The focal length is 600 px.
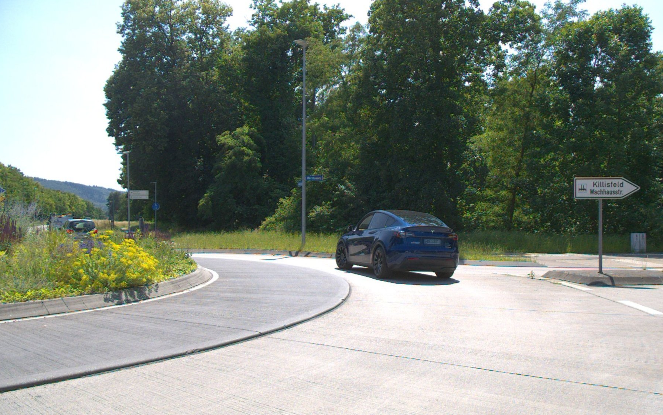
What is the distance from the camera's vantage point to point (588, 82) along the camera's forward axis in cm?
3139

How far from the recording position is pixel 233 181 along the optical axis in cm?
4837

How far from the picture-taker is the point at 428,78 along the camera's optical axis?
113 ft

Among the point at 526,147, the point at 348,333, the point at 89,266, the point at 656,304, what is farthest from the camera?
the point at 526,147

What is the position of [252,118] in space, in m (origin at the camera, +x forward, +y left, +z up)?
(62.77, 8.27, 8.85)

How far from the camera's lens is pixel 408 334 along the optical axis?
7418 millimetres

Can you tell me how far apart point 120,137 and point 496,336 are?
4997cm

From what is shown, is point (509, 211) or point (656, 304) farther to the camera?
point (509, 211)

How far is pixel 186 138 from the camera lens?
5468cm

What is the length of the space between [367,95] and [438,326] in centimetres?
2774

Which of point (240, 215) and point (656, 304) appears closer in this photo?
point (656, 304)

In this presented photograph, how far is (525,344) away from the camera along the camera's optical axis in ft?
22.7

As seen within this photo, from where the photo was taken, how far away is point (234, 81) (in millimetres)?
54473

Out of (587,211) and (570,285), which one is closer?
(570,285)

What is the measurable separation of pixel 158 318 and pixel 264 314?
140 cm

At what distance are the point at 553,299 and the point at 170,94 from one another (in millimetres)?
46921

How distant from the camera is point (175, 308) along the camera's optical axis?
890 cm

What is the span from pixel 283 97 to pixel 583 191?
144 ft

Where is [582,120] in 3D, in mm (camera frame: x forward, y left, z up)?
(33709, -14321, 4712)

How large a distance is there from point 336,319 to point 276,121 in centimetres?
4859

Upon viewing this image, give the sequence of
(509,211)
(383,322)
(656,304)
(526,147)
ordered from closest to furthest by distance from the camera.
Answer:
1. (383,322)
2. (656,304)
3. (526,147)
4. (509,211)

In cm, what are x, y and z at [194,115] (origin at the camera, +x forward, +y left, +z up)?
(6146, 1404, 901)

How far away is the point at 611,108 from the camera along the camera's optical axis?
30.3 m
